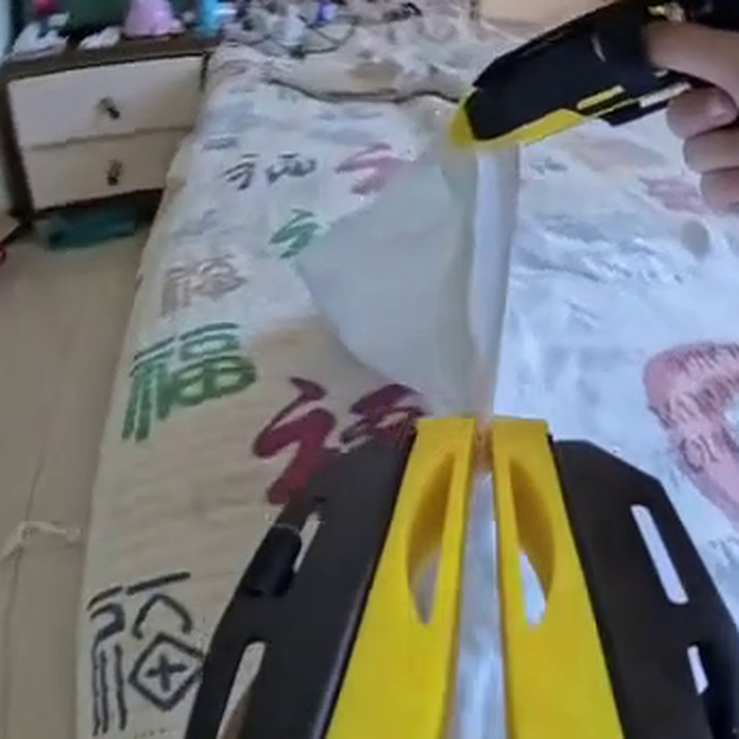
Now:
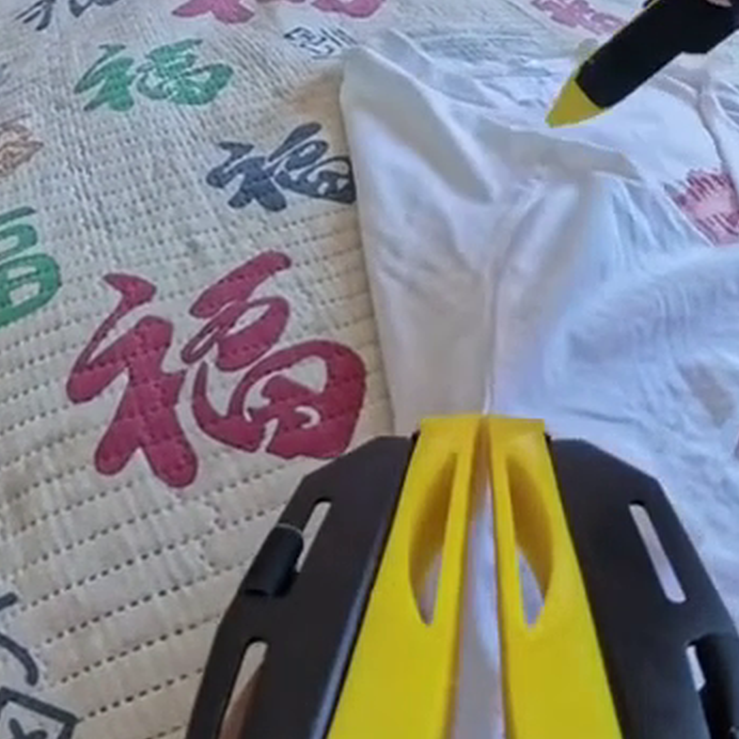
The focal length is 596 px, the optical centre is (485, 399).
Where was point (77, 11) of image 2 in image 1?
[273, 178]
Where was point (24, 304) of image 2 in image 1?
[227, 387]
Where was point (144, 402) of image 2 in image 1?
[307, 464]
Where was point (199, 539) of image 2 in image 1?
hidden
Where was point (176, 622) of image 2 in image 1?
hidden
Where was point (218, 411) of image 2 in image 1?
hidden
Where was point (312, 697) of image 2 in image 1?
on the gripper
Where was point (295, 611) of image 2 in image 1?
on the gripper
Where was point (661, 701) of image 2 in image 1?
on the gripper
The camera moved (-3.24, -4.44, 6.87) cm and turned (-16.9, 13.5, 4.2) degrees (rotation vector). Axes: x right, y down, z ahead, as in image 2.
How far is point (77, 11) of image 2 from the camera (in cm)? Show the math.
Match in image 1: (273, 178)
Lens distortion: too large to triangulate
Depth: about 38.3 cm
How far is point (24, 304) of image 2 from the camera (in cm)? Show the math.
Match in image 1: (227, 387)
Lens distortion: too large to triangulate
Depth: about 21.6 cm
